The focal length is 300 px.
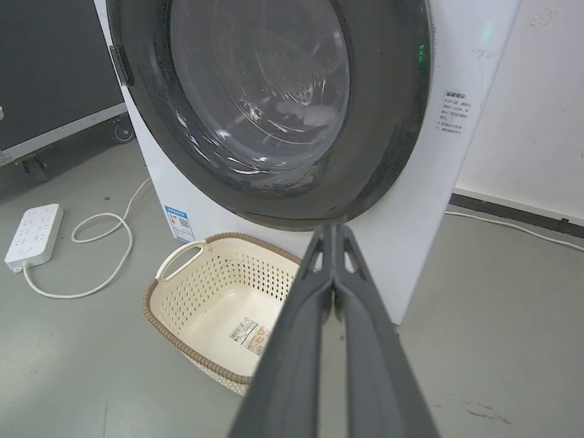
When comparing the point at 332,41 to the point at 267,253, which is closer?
the point at 332,41

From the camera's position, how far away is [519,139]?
747 millimetres

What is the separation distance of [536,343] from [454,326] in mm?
178

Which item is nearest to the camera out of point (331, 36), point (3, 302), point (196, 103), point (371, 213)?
point (331, 36)

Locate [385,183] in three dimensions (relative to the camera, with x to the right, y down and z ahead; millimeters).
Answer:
(121, -46, 373)

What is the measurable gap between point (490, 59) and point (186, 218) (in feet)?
2.22

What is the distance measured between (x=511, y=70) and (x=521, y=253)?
498 millimetres

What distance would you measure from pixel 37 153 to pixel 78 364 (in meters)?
0.87

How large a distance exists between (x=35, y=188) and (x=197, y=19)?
3.399 feet

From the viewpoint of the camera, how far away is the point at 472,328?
24.51 inches

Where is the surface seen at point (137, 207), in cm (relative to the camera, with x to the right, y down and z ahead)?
(-49.6, -3.8, 101.4)

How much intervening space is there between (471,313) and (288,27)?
0.69 metres

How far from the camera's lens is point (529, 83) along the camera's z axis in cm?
66.9

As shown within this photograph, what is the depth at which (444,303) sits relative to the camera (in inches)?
26.60

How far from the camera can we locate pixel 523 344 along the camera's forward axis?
22.95 inches

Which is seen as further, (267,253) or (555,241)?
(555,241)

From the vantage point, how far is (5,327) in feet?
2.26

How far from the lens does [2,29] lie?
0.86 m

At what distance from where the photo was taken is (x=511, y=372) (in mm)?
543

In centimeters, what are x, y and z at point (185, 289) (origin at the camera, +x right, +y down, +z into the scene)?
(-21.6, 14.4, 63.6)

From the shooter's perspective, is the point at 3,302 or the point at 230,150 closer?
the point at 230,150

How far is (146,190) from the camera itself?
1087mm

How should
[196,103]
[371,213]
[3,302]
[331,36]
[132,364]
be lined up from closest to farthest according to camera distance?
[331,36] → [371,213] → [196,103] → [132,364] → [3,302]
